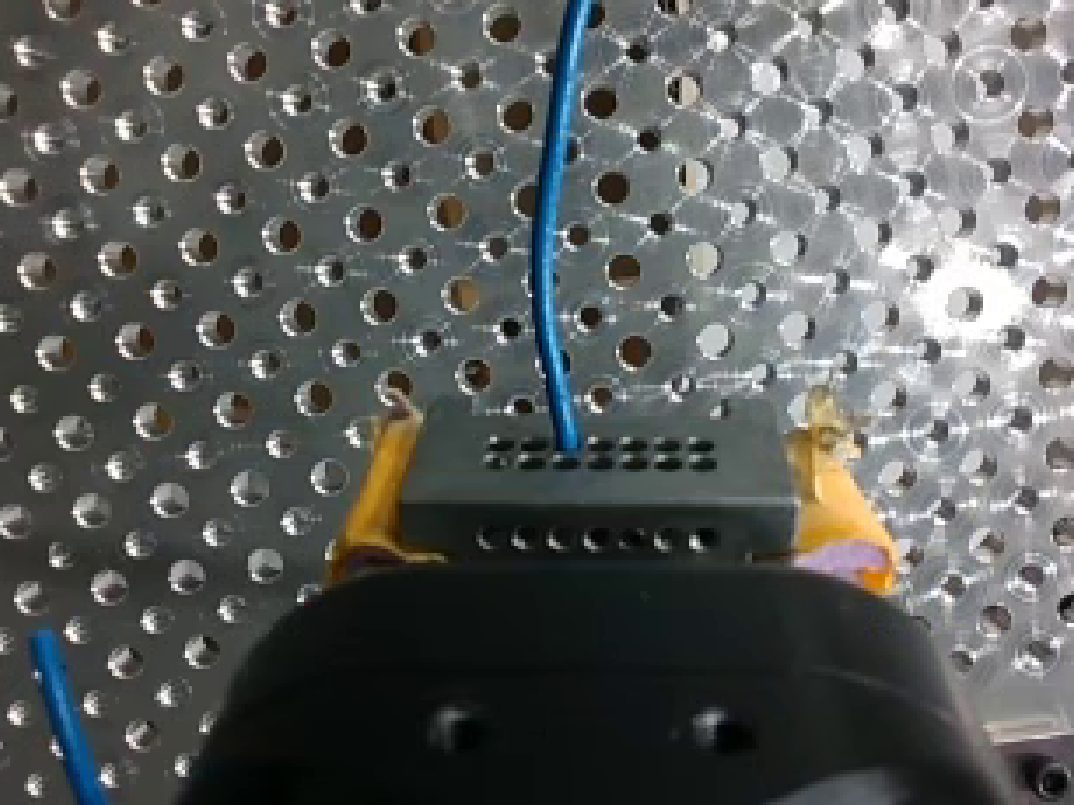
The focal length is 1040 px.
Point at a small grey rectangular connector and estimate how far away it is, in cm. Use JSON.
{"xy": [673, 488], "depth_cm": 11.2}
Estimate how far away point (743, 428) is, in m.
0.123
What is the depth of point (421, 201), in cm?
24.9
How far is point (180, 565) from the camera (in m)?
0.265
